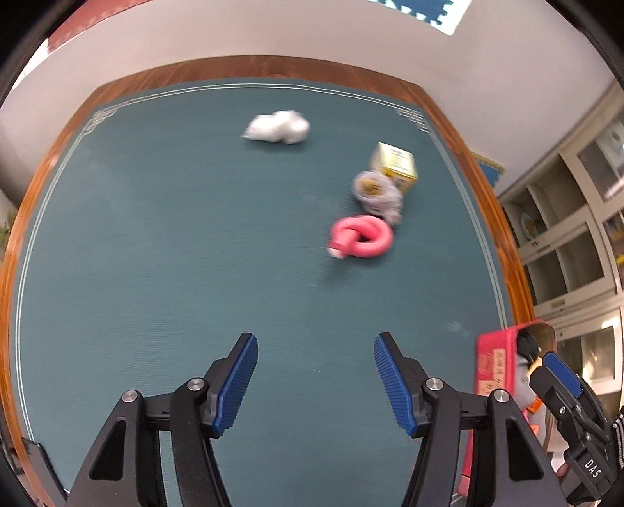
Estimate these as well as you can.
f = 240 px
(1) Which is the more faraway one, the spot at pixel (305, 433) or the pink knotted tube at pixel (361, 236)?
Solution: pink knotted tube at pixel (361, 236)
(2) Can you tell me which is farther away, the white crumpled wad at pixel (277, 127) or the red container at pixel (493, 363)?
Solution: white crumpled wad
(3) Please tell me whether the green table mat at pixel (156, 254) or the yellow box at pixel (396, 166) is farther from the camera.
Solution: yellow box
